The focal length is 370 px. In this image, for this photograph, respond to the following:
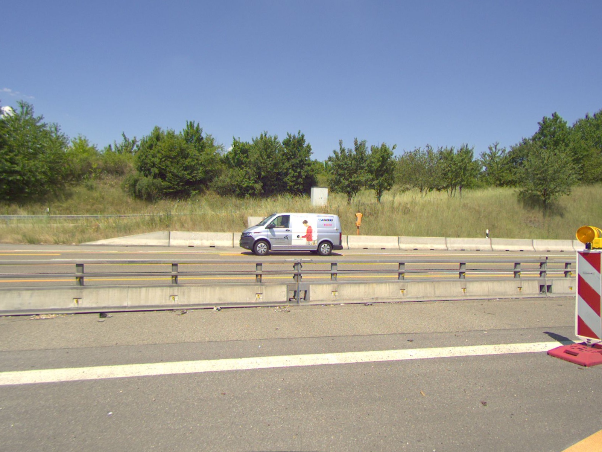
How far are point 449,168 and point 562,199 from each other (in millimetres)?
11610

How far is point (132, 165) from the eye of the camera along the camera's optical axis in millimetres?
37213

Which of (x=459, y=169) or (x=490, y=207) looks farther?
(x=459, y=169)

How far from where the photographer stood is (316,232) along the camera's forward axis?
56.6 ft

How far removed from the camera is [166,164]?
3725 cm

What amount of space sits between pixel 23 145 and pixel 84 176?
603 cm

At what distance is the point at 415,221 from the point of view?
1128 inches

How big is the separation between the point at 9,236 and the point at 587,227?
132 ft

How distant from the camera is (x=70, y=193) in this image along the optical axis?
1357 inches

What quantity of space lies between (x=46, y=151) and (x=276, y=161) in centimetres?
2338

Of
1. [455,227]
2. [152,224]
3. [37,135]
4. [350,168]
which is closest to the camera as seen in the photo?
[152,224]

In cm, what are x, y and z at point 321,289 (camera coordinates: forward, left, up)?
(711, -38, -118)

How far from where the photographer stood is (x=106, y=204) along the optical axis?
113 feet

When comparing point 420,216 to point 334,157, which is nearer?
point 420,216

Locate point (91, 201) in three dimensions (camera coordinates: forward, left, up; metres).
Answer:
(34.41, 19.85, 2.25)

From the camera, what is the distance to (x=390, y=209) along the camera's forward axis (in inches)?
1177

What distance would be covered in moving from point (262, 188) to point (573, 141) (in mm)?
35184

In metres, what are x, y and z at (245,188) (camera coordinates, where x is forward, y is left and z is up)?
(43.22, 6.50, 4.26)

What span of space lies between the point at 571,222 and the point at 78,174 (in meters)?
46.6

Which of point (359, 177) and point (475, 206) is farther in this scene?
point (475, 206)

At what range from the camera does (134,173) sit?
36.6m

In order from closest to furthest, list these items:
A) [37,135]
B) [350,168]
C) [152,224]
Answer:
[152,224] → [350,168] → [37,135]

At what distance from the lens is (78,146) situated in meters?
38.5
